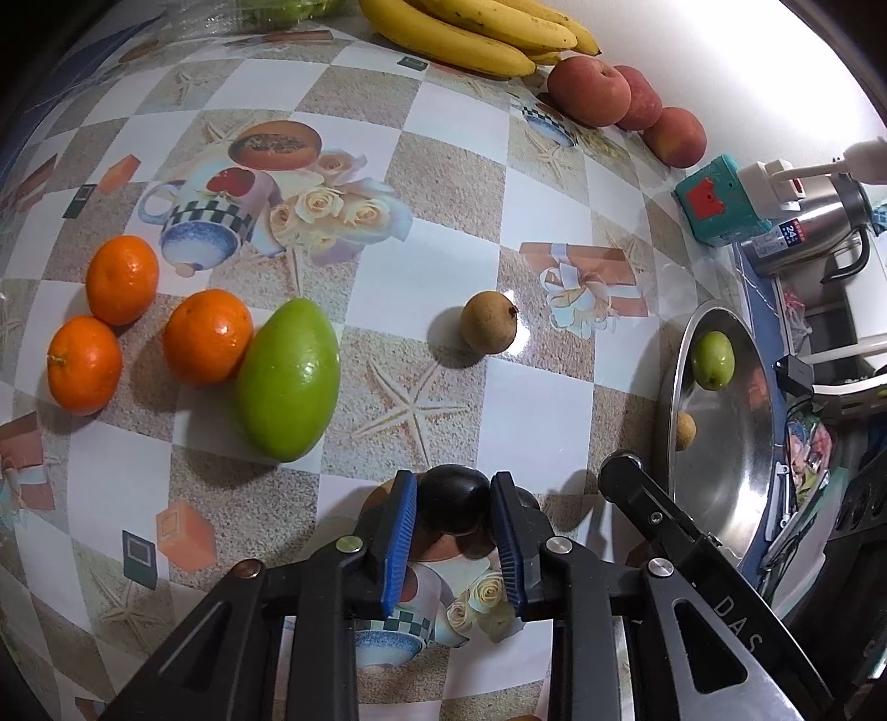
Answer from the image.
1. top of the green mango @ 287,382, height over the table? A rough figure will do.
0.03 metres.
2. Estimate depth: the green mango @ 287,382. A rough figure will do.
0.09 metres.
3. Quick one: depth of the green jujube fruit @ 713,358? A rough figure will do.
0.19 metres.
